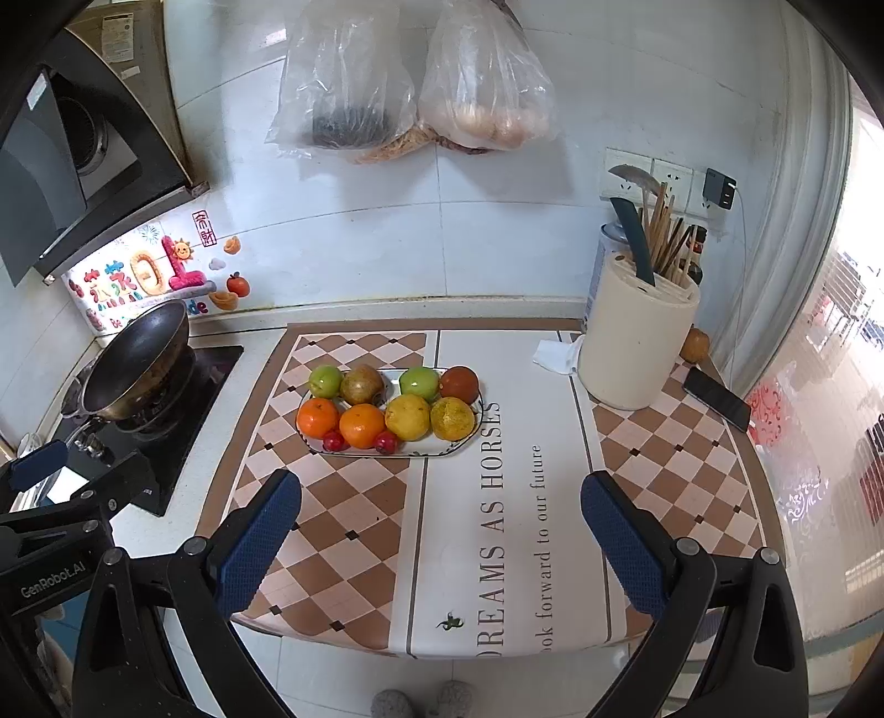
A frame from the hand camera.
What translation vector, in mm, points from the camera to the green apple? Axes: x right, y down, z forward.
Answer:
(-168, 9, 483)
where is the black phone relative to the camera? answer as x, y, z in mm, using x right, y down, z forward.
Answer:
(500, 44, 463)
